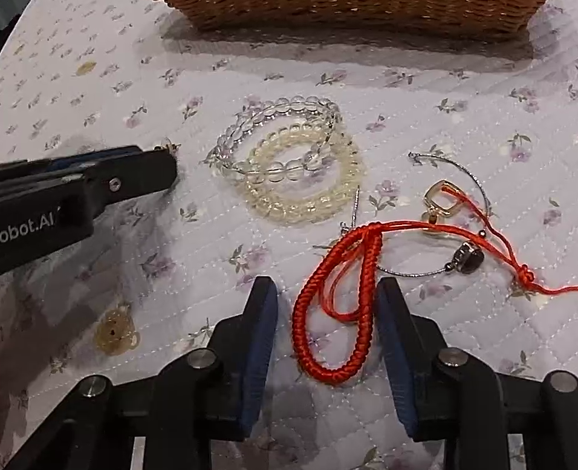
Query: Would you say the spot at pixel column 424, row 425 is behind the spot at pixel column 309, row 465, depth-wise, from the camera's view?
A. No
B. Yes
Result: A
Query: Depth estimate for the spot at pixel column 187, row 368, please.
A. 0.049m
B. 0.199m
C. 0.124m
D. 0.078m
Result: D
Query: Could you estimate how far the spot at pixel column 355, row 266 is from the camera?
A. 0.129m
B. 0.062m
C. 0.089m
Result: A
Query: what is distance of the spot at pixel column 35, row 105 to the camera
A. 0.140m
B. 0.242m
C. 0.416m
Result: B
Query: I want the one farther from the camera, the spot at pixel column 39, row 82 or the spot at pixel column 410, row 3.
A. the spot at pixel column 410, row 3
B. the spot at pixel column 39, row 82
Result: B
